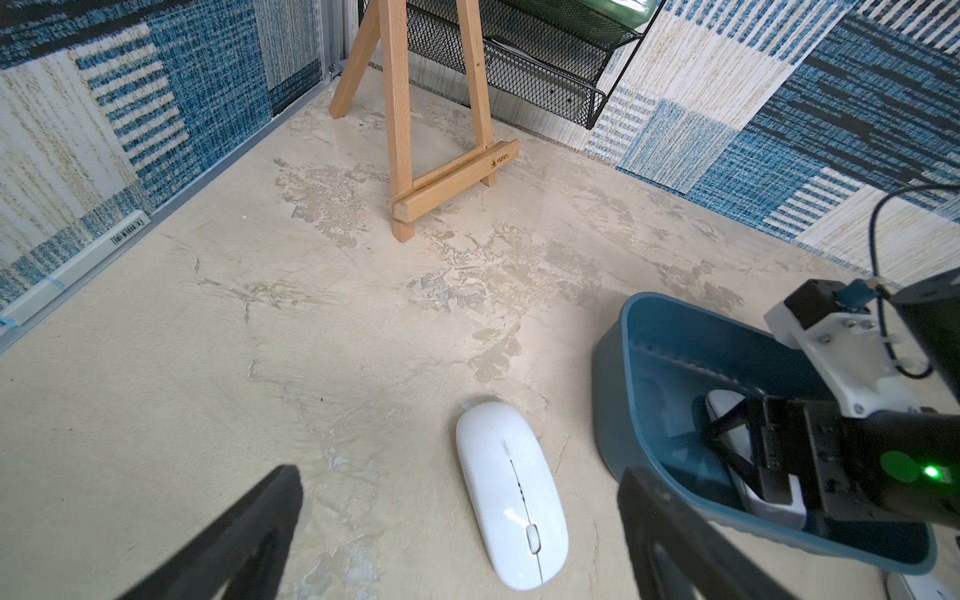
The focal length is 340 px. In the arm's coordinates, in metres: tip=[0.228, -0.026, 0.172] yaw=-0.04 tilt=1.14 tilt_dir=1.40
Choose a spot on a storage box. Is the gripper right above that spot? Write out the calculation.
Storage box: at (670, 332)
Spot straight below the gripper: (398, 528)
Gap right in the image ≈ 0.241 m
Gap up in the image ≈ 0.150 m
Image right, in the arm's axes = (cos(yaw), sin(yaw)) = (cos(-0.04), sin(-0.04)) = (0.999, -0.040)
Image up, in the arm's axes = (-sin(yaw), cos(yaw)) = (0.040, 0.999)
Move = gap right · image right + gap up · image up = 0.241 · (0.999, -0.040) + 0.150 · (0.040, 0.999) = (0.247, 0.140) m
Goal = tip + move = (0.228, -0.026) + (0.247, 0.140) = (0.475, 0.114) m
Length of the move = √(0.247² + 0.140²) = 0.284 m
Lined up (within 0.02 m)? 0.284 ≥ 0.02, so no
